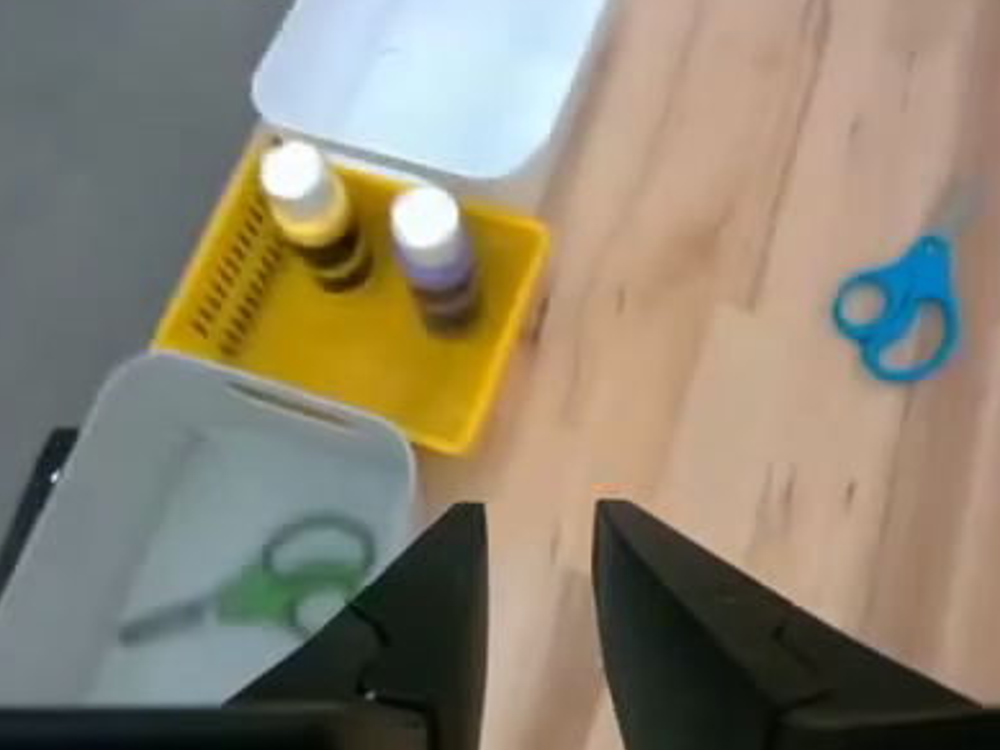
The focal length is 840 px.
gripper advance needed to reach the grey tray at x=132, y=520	24.7 centimeters
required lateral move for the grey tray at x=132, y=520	Left
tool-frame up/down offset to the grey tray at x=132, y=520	13.0 centimeters down
